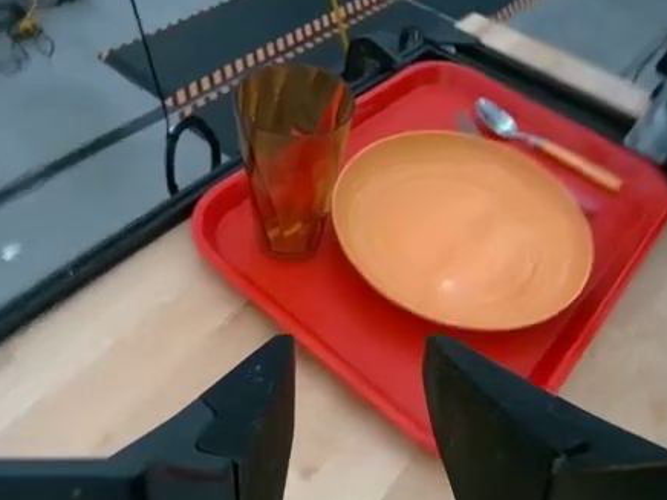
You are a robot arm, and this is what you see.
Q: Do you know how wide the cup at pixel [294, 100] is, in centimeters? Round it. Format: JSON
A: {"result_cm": 7}
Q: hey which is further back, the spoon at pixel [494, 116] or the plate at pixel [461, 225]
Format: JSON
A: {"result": "spoon"}
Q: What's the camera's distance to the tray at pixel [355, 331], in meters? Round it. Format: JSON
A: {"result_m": 0.43}
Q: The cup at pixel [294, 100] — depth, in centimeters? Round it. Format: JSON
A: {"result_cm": 40}
